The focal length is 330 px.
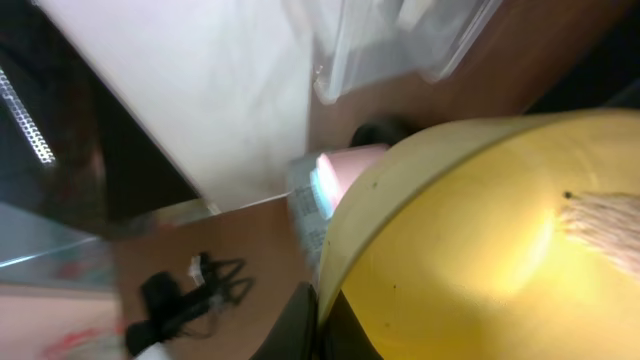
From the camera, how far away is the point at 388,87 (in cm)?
38.0

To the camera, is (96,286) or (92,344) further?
(92,344)

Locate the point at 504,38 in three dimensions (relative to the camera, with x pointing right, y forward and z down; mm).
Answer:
(119, 203, -89)

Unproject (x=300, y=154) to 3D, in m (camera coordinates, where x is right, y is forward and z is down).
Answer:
(-0.053, 1.040, -0.078)

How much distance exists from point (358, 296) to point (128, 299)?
4.474 feet

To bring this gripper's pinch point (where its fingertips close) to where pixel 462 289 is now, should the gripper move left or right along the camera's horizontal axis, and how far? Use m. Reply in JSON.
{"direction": "right", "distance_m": 0.059}

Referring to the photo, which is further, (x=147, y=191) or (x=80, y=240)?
(x=80, y=240)

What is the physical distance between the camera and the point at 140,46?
1.706ft

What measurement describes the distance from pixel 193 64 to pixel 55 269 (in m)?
1.297

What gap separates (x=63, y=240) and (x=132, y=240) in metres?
0.222

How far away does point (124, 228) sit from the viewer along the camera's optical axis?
4.092 feet

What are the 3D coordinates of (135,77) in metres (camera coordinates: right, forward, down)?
(-0.323, 0.572, -0.180)

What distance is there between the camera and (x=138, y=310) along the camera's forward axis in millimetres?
1191

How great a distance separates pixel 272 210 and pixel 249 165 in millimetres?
376

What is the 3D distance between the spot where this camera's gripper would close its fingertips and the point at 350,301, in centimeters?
3.3

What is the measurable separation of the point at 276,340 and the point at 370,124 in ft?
1.293

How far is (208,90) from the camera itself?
65.8 centimetres

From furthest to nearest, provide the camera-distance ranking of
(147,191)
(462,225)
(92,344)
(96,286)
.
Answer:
(92,344) → (96,286) → (147,191) → (462,225)

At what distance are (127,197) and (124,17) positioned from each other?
2.547 ft

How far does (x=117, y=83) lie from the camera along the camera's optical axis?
574 mm

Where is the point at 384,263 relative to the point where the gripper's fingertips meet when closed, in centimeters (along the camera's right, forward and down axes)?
(2.6, 2.9, -0.3)

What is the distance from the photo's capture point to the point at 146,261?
1248mm

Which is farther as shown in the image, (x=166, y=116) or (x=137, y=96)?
(x=166, y=116)

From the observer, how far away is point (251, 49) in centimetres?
59.8

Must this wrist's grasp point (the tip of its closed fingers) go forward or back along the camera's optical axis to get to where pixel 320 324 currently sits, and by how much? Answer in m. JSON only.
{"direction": "back", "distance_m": 0.024}

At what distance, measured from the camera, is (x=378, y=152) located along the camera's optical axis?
1.307 feet

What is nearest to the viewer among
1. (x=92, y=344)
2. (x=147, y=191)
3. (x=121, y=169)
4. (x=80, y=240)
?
(x=121, y=169)
